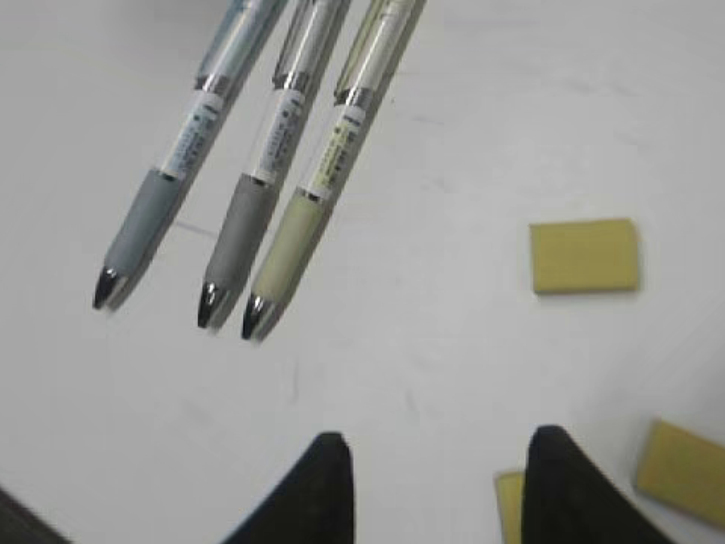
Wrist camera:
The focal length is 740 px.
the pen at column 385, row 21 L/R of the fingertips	Left
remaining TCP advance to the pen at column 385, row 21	0.173 meters
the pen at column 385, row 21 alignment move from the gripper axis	Left by 0.015 meters, then up by 0.065 meters
